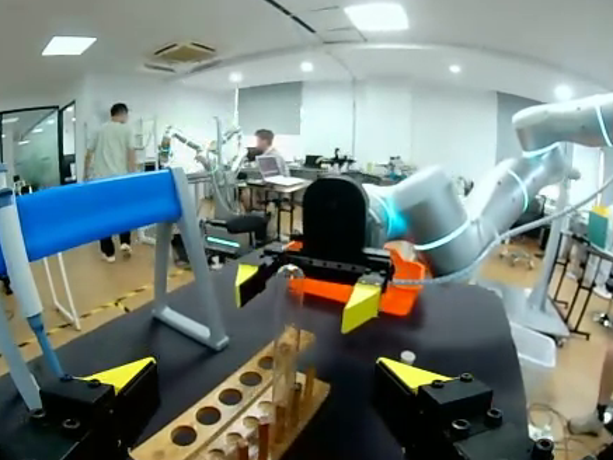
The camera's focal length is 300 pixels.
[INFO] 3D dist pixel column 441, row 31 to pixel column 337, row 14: 1.2 m.
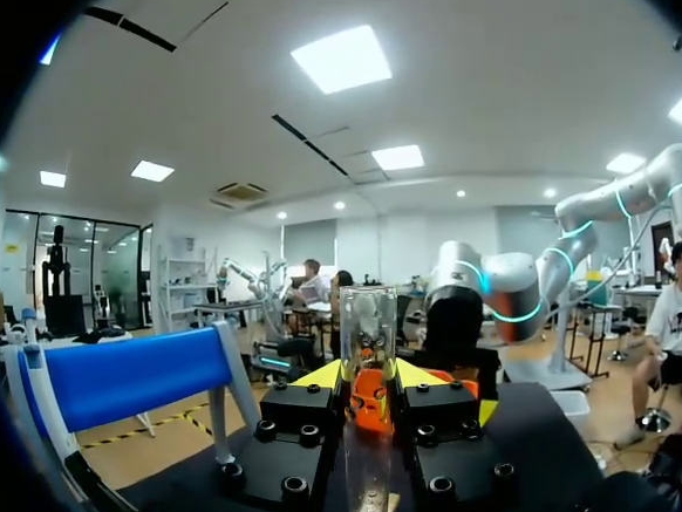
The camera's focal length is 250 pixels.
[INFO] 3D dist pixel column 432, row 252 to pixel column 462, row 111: 3.4 m.
